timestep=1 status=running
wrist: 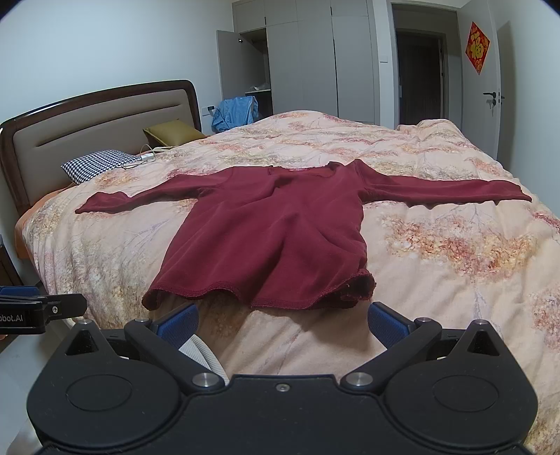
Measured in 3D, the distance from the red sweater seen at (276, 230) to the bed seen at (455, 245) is 271 mm.
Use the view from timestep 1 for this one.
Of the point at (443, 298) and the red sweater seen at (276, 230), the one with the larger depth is the red sweater seen at (276, 230).
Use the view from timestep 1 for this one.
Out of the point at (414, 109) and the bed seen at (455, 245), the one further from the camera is the point at (414, 109).
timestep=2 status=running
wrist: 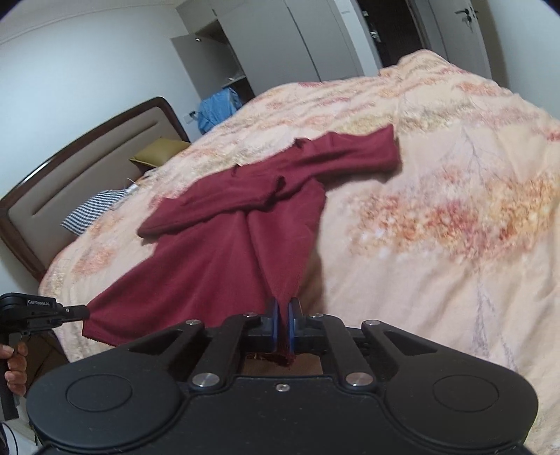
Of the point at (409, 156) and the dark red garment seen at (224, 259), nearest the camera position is the dark red garment seen at (224, 259).
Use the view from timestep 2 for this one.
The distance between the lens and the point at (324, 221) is 318 mm.
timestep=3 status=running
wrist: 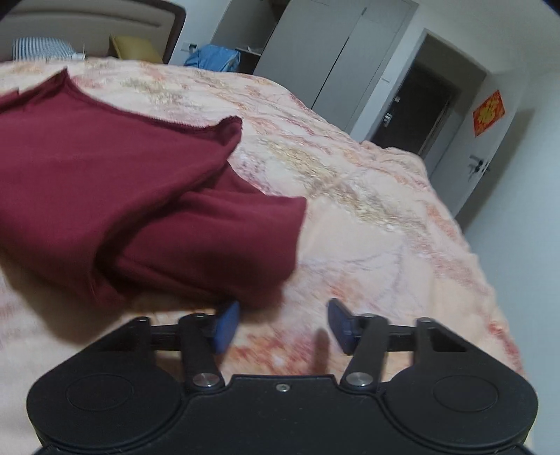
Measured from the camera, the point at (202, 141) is 269 mm away.
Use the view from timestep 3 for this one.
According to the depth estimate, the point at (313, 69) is 2342 mm from the camera.
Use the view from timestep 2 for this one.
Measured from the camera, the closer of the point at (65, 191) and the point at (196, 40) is the point at (65, 191).
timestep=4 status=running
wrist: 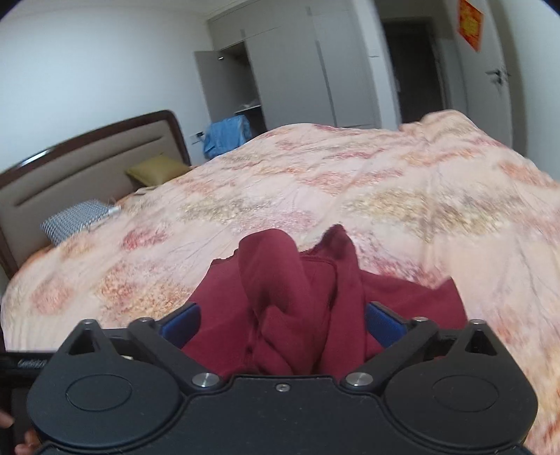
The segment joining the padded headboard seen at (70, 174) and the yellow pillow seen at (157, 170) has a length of 654 mm.
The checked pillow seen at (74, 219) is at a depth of 1016 mm.
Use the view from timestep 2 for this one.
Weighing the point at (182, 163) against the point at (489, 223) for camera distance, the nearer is the point at (489, 223).
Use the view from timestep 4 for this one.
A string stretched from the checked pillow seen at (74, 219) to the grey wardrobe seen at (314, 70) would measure 2557 mm.
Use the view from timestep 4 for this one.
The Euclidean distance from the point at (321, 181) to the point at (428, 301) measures 508 mm.
